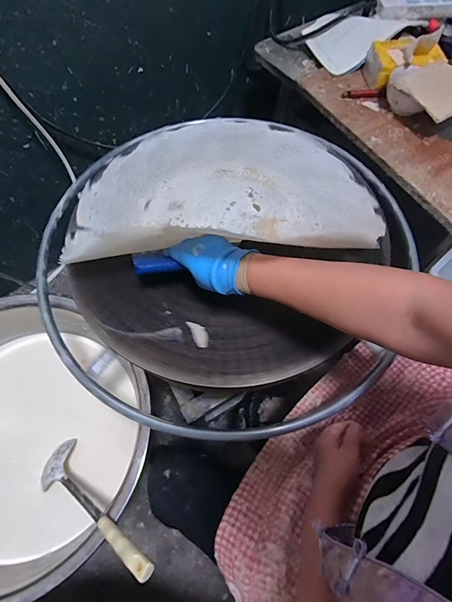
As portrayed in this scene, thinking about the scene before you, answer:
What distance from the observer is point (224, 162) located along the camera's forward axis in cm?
69.6

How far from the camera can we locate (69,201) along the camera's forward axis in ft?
2.31

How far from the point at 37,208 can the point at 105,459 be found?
75.9 centimetres

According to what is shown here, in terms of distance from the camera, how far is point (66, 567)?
55.4cm

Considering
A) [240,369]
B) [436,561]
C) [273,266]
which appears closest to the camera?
[436,561]

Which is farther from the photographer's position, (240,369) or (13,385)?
(13,385)

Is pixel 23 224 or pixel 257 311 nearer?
pixel 257 311

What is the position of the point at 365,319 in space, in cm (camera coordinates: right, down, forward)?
(14.9, 1.9, 35.8)

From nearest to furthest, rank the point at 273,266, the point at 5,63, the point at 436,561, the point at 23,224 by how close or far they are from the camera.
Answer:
the point at 436,561
the point at 273,266
the point at 5,63
the point at 23,224

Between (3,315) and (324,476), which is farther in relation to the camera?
(3,315)

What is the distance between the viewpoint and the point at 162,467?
56.9 cm

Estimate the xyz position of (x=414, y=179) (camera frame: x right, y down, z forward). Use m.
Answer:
(0.394, -0.253, 0.700)

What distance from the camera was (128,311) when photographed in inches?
21.73

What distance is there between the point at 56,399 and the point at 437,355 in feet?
2.51

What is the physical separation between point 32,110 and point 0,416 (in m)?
0.71

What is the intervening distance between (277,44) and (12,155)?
777 millimetres

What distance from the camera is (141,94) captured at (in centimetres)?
95.8

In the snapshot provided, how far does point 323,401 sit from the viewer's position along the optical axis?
62.1 centimetres

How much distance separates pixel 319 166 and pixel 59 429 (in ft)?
2.61

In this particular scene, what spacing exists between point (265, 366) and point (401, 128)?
2.132ft

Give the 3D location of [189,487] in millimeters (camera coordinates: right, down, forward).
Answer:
(-57, 292, 527)

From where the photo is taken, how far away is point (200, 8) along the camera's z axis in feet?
2.90

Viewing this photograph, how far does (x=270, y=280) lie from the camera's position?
0.41m
